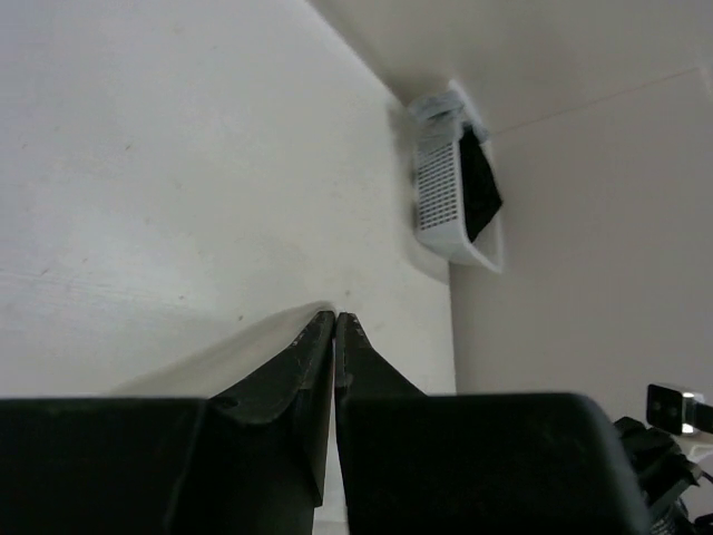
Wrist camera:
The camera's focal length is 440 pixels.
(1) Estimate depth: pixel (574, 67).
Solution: Approximately 0.799 m.
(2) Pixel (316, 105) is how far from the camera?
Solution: Approximately 0.621 m.
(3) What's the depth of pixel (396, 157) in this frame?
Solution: Approximately 0.811 m.
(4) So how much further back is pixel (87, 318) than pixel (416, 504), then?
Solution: Approximately 0.296 m.
